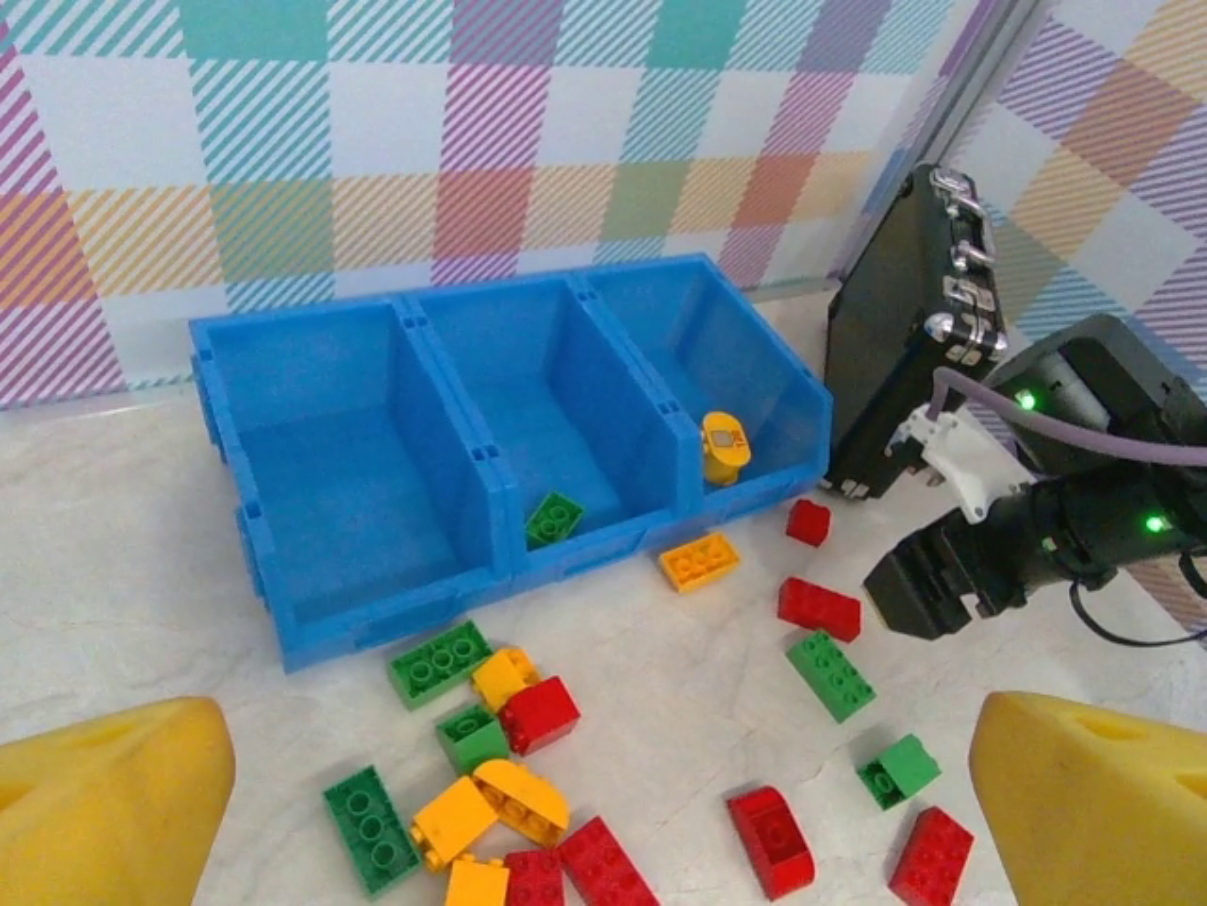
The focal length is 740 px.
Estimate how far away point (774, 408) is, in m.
0.669
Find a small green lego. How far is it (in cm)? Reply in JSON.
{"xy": [819, 661], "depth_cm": 56.2}
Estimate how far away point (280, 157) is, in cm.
53.9
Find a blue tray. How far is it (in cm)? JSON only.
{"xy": [391, 433], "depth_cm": 62.6}
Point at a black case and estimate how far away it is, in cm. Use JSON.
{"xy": [915, 310], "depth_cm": 59.1}
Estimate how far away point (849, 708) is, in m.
0.545
